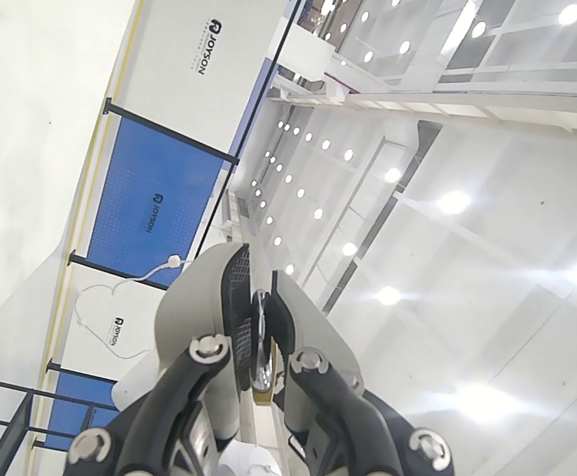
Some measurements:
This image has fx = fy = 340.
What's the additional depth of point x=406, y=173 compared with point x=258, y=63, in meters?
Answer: around 7.09 meters
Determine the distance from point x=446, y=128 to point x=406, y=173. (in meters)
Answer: around 1.46 meters
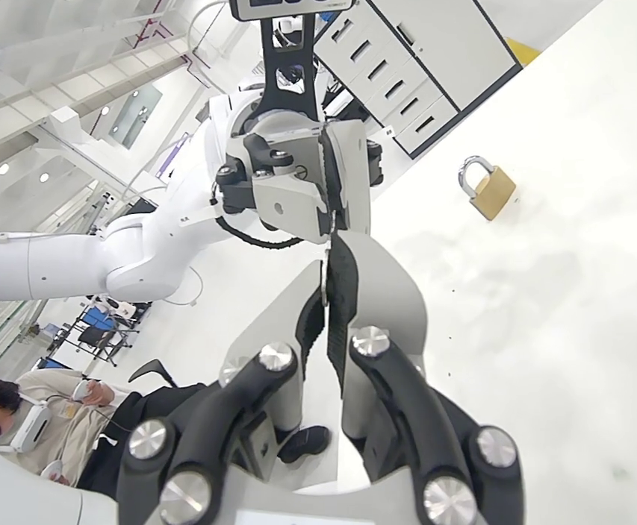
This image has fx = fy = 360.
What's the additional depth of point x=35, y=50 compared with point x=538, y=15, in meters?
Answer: around 1.82 meters
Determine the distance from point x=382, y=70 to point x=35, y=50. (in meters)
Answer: around 4.64 meters
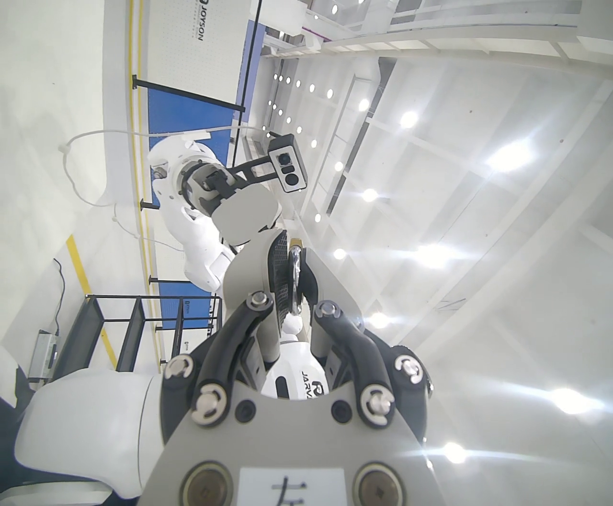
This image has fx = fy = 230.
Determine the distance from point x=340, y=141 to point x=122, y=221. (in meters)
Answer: around 8.55 meters
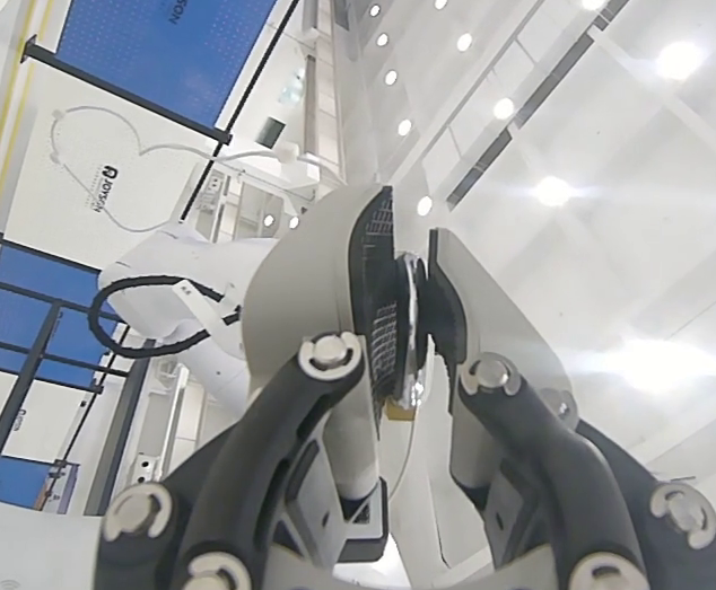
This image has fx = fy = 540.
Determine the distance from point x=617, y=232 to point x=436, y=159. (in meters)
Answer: around 4.67 meters
